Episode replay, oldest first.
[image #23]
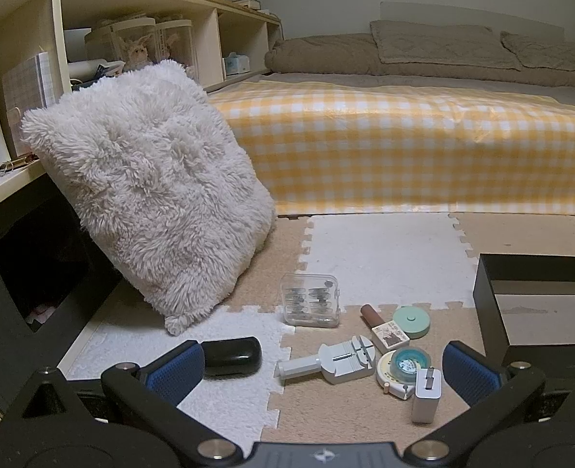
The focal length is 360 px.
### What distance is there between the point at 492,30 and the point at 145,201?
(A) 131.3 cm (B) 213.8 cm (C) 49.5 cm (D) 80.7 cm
(B) 213.8 cm

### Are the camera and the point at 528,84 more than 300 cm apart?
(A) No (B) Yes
(A) No

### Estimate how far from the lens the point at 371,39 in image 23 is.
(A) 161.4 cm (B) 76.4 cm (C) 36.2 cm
(A) 161.4 cm

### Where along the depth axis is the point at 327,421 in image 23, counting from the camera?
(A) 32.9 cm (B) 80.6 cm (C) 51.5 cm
(A) 32.9 cm

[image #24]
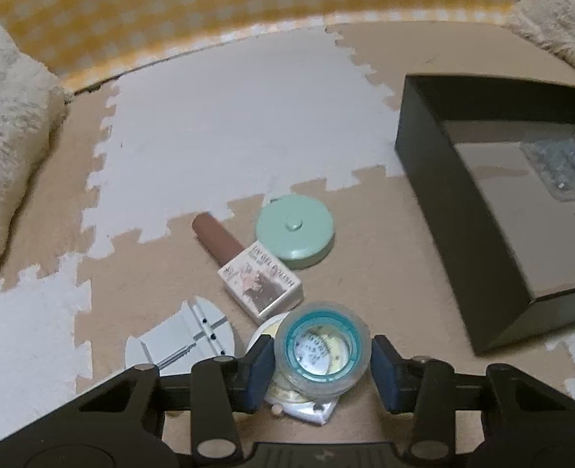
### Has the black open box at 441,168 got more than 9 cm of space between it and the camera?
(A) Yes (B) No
(A) Yes

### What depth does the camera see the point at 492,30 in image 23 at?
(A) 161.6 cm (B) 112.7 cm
(A) 161.6 cm

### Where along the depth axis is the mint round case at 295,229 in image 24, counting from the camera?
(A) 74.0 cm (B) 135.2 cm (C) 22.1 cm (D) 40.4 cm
(C) 22.1 cm

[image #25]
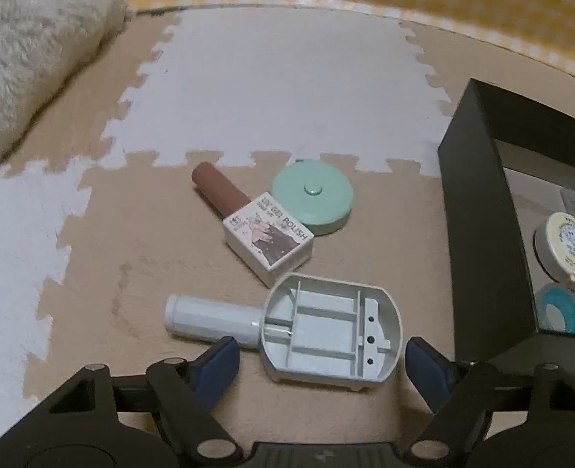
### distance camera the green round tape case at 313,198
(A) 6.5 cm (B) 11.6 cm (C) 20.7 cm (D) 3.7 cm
(C) 20.7 cm

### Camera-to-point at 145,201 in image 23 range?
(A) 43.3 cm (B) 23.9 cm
(A) 43.3 cm

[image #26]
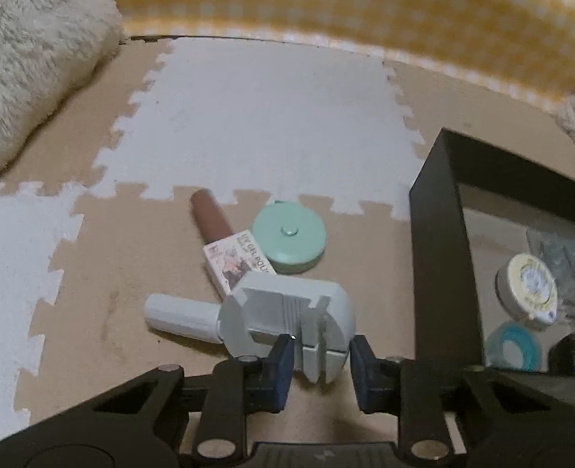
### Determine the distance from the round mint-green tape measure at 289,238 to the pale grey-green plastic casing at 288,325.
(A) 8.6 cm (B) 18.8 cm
(A) 8.6 cm

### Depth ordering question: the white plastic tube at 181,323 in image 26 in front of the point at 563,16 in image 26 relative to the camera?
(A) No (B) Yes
(B) Yes

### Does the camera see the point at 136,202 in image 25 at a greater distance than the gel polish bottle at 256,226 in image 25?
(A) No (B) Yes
(B) Yes

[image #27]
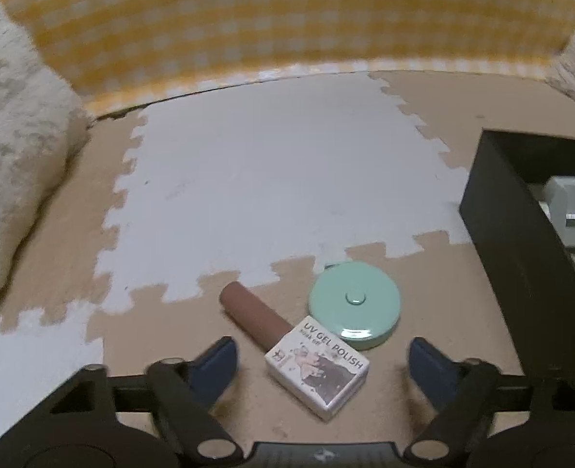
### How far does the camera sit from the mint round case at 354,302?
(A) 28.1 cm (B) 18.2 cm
(B) 18.2 cm

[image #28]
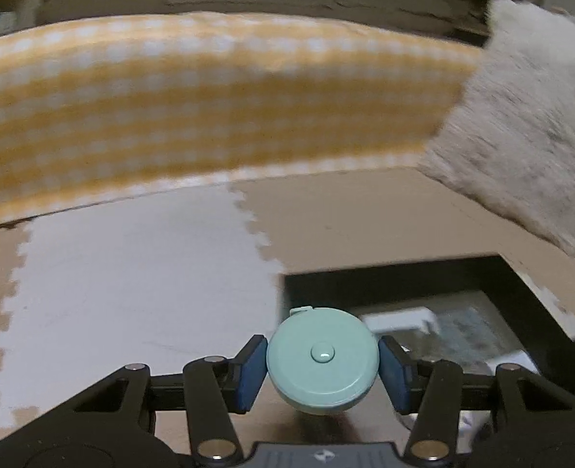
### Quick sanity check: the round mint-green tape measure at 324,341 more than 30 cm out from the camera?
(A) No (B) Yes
(A) No

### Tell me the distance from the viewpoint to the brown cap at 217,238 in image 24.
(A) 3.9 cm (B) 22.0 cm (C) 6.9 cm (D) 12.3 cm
(B) 22.0 cm

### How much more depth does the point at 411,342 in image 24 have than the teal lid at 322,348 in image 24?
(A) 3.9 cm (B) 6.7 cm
(A) 3.9 cm

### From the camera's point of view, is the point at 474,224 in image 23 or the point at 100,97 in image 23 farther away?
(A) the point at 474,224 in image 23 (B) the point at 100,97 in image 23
(A) the point at 474,224 in image 23

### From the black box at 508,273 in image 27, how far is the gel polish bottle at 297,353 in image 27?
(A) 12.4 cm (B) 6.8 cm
(A) 12.4 cm

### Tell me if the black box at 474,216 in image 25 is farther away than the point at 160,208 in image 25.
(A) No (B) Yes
(A) No

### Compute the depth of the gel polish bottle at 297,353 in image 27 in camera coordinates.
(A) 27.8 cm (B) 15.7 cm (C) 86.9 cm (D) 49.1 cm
(B) 15.7 cm

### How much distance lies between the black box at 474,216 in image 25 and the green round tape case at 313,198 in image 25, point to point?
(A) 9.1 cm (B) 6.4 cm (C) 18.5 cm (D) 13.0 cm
(A) 9.1 cm

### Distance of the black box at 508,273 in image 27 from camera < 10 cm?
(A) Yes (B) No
(B) No

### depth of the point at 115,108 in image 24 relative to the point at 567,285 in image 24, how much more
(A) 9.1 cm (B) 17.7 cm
(B) 17.7 cm

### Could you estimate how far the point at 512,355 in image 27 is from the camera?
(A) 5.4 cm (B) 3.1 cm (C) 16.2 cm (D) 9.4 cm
(C) 16.2 cm

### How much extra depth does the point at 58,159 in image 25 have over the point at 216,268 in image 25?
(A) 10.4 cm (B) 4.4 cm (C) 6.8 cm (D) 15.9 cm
(B) 4.4 cm

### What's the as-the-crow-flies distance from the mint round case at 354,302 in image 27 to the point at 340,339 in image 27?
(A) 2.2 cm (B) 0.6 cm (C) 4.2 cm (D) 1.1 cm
(A) 2.2 cm

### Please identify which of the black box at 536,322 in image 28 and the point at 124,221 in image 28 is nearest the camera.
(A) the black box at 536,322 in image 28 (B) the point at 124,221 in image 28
(A) the black box at 536,322 in image 28

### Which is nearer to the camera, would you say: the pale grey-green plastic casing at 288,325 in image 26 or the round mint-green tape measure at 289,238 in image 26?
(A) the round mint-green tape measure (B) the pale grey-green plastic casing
(B) the pale grey-green plastic casing

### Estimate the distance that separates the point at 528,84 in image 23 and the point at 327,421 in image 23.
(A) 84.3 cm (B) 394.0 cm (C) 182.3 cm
(C) 182.3 cm

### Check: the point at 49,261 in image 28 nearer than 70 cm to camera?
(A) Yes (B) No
(A) Yes

